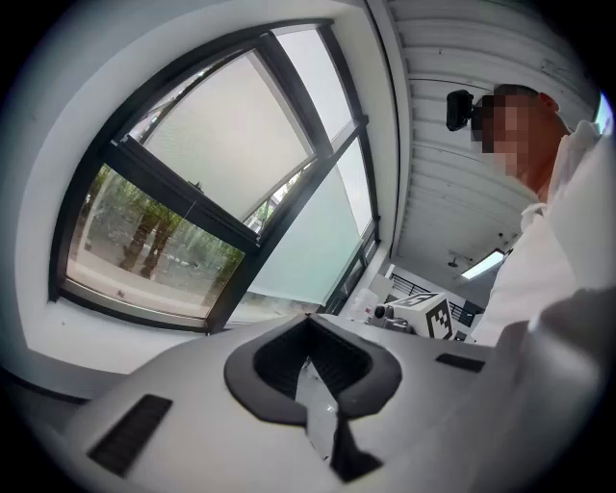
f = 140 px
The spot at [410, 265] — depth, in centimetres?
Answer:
Looks like 357.1 cm.
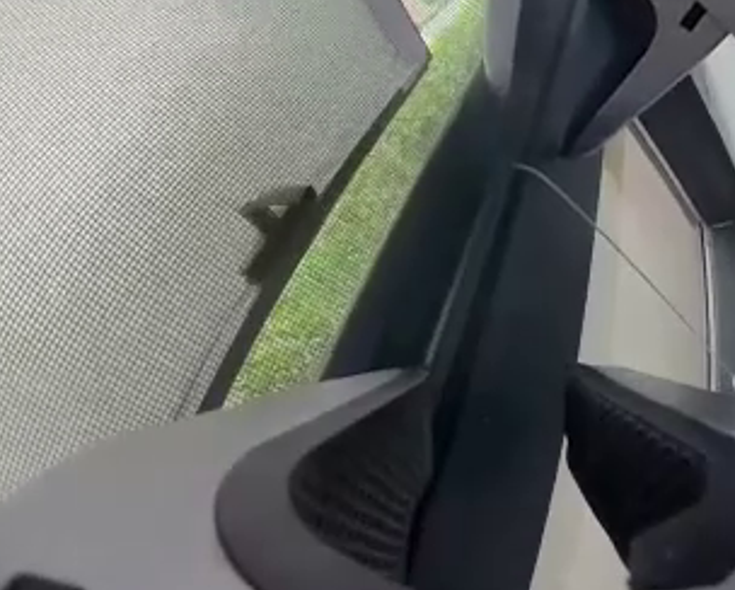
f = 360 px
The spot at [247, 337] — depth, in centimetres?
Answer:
Looks like 40.1 cm.
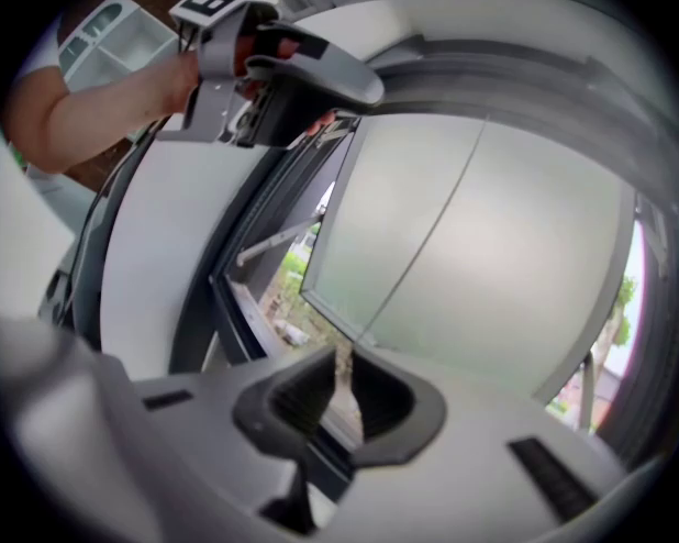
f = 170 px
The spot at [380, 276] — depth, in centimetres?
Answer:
Looks like 45.4 cm.
